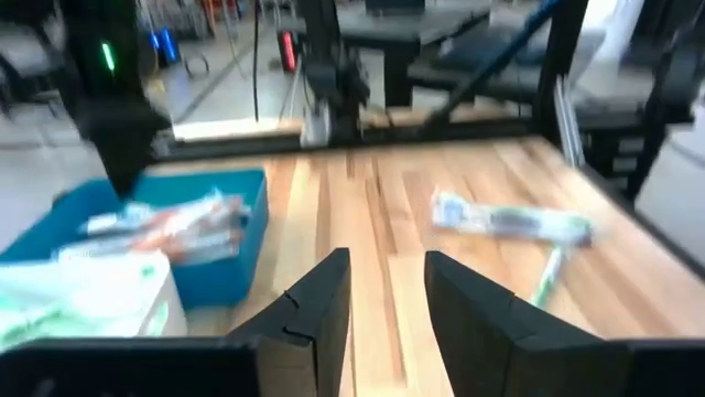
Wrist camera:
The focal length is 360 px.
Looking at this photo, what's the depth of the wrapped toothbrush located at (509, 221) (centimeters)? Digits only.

45.8

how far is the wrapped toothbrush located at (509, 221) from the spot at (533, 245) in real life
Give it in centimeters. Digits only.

4.7

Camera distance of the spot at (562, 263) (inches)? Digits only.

15.6

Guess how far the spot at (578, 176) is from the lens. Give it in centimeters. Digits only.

53.8

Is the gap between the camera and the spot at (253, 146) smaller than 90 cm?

Yes

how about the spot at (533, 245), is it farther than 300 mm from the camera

Yes

